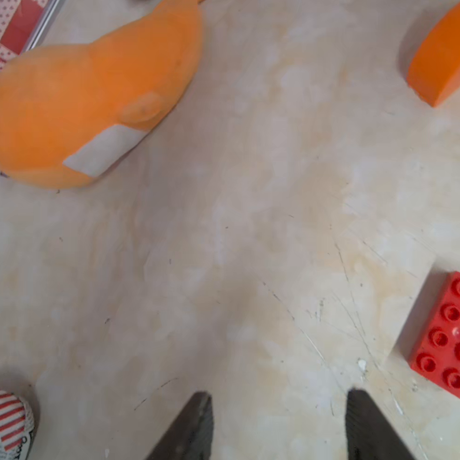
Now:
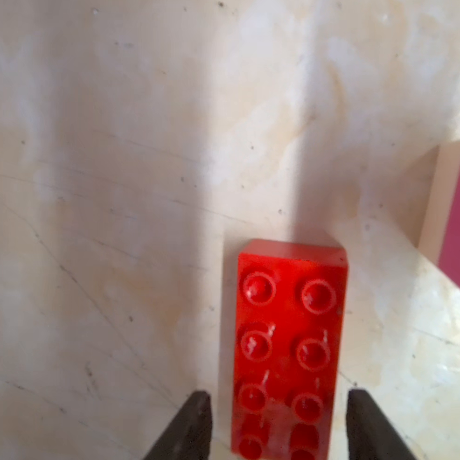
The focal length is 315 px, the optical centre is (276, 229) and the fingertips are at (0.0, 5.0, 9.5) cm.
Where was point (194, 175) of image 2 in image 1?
[429, 231]
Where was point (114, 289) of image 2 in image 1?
[359, 266]
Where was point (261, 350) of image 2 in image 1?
[454, 317]
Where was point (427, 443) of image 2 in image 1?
out of view
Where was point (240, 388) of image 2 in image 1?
[433, 332]
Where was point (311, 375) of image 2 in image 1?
out of view
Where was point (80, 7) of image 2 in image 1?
[404, 144]
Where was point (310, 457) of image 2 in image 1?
[459, 384]
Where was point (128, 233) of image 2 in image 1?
[381, 243]
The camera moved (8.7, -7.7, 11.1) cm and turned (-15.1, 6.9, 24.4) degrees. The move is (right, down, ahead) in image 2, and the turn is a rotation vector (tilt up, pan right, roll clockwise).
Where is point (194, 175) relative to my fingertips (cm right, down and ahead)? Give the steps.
Same point in image 1: (429, 231)
Lens distortion: small
Without the rotation = (429, 231) rotated by (15.1, -6.9, -24.4) degrees = (362, 93)
Disparity in x = 362 - 194 = 168 px
Pixels from centre = 362 - 276 = 86 px
Depth = (focal length × move right - pixels from centre × move ahead) / disparity = (315 × 8.7 - 86 × 11.1) / 168 = (2740.5 - 954.6) / 168 = 1785.9 / 168 = 10.6 cm
Right of the camera = (x - centre x) × depth / focal length = (194 - 276) × 10.6 / 315 = -2.8 cm
Down from the camera = (y - centre y) × depth / focal length = (175 - 229) × 10.6 / 315 = -1.8 cm
Offset = (right, down, depth) - fingertips = (-2.8, -1.8, 10.6) - (0.0, 5.0, 9.5) = (-2.8, -6.8, 1.1) cm
Between the fingers? no
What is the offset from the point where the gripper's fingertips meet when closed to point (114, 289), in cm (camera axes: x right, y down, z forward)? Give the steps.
Same point in image 1: (359, 266)
Lens distortion: small
Without the rotation = (359, 266) rotated by (15.1, -6.9, -24.4) degrees = (312, 155)
Disparity in x = 312 - 114 = 198 px
Pixels from centre = 312 - 276 = 36 px
Depth = (focal length × move right - pixels from centre × move ahead) / disparity = (315 × 8.7 - 36 × 11.1) / 198 = (2740.5 - 399.6) / 198 = 2340.9 / 198 = 11.8 cm
Right of the camera ≈ -6.1 cm
Down from the camera ≈ 2.1 cm
Offset = (right, down, depth) - fingertips = (-6.1, 2.1, 11.8) - (0.0, 5.0, 9.5) = (-6.1, -2.9, 2.3) cm
Between the fingers? no
